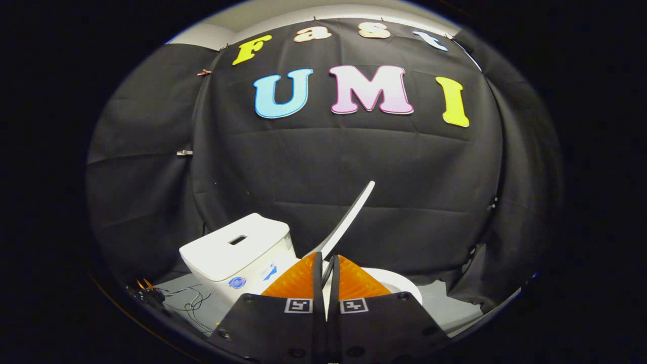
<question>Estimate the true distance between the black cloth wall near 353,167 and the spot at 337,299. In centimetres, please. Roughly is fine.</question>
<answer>The straight-line distance between the black cloth wall near 353,167 and the spot at 337,299 is 63 cm.</answer>
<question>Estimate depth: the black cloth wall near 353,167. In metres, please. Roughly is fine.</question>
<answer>The estimated depth of the black cloth wall near 353,167 from the camera is 0.67 m.</answer>
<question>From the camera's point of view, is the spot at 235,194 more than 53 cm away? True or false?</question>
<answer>true</answer>
